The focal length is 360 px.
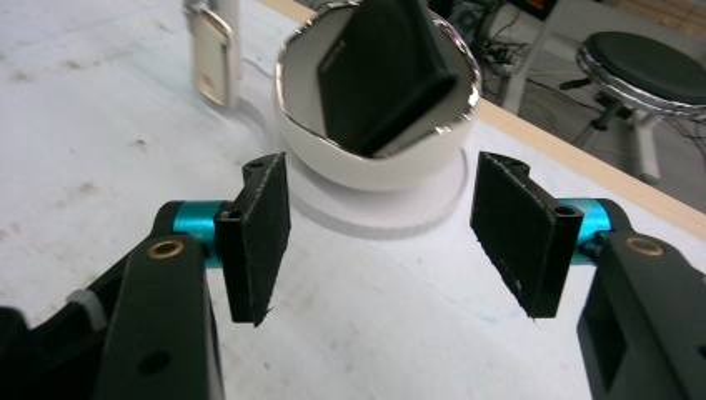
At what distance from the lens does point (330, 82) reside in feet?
0.86

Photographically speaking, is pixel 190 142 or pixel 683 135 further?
pixel 683 135

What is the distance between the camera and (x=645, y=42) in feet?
3.12

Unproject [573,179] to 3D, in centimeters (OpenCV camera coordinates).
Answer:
(21.2, -1.9, 34.5)

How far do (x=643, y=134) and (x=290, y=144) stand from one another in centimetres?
189.3

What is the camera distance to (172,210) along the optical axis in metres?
0.09

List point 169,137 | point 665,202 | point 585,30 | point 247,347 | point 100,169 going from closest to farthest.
point 247,347, point 100,169, point 169,137, point 665,202, point 585,30

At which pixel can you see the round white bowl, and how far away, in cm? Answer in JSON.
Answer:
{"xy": [375, 170], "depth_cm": 21.5}

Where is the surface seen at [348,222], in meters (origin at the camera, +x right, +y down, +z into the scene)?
(-0.003, 0.016, 0.247)

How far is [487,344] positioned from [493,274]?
53mm

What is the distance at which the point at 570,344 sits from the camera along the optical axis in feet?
0.77

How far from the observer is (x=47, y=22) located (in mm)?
348

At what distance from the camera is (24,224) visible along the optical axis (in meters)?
0.22

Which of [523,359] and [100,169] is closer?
[523,359]

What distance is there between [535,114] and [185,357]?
1.84 m

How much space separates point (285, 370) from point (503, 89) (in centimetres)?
178.9

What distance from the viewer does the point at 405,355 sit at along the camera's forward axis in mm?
207

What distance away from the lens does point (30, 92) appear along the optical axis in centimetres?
28.6
